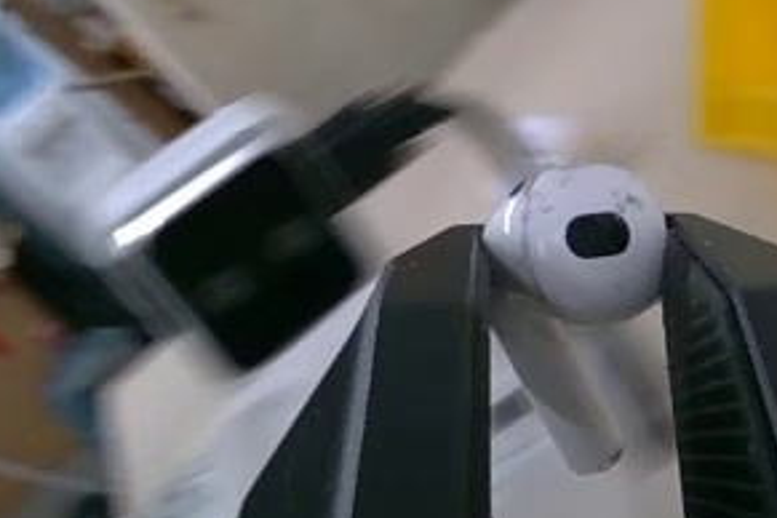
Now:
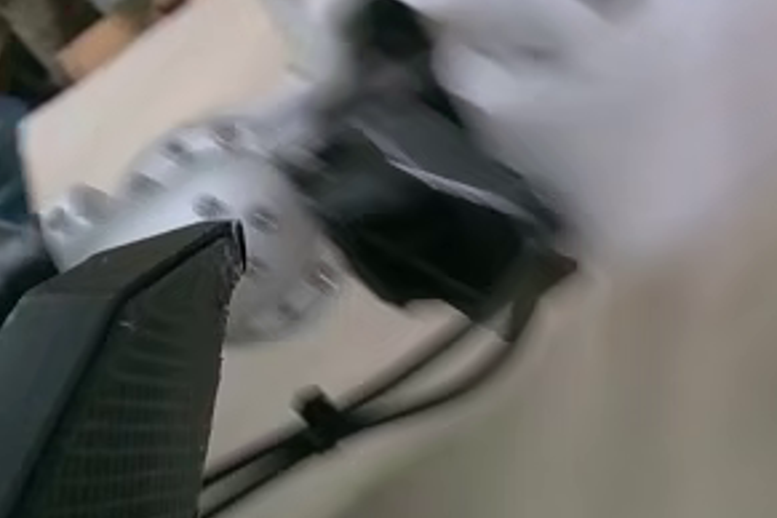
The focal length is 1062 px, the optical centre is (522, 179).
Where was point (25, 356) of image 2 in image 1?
on the gripper
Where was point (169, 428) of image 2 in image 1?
on the gripper
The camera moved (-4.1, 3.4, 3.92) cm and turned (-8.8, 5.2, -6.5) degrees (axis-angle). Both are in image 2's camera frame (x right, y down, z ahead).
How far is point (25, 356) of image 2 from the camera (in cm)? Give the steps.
Match in image 1: it moves with the camera, so can't triangulate
Depth ≈ 7.0 cm
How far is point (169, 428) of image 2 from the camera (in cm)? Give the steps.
Match in image 1: it moves with the camera, so can't triangulate
Depth ≈ 8.1 cm
